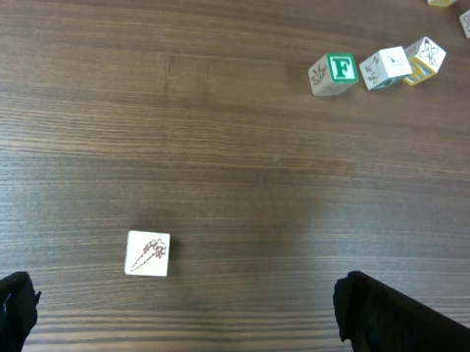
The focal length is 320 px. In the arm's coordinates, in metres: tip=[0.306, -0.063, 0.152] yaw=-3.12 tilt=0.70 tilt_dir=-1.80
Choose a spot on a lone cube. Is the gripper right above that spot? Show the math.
Lone cube: pixel (148, 253)
Going straight down, the gripper lands at: (150, 264)
Error right in the image: about -0.002 m
Error up in the image: about 0.007 m
Image right, in the arm's axes = (cos(yaw), sin(yaw)) = (cos(-3.12), sin(-3.12)) = (-1.000, -0.022)
Image up, in the arm's axes = (-sin(yaw), cos(yaw)) = (0.022, -1.000)
Move = error right * image right + error up * image up = -0.002 * (-1.000, -0.022) + 0.007 * (0.022, -1.000) = (0.002, -0.007) m
Target = tip + move = (0.306, -0.063) + (0.002, -0.007) = (0.308, -0.070) m
Distance to move = sqrt(0.002^2 + (-0.007)^2) = 0.007 m
Lined up (within 0.02 m)? 0.007 < 0.02, so yes
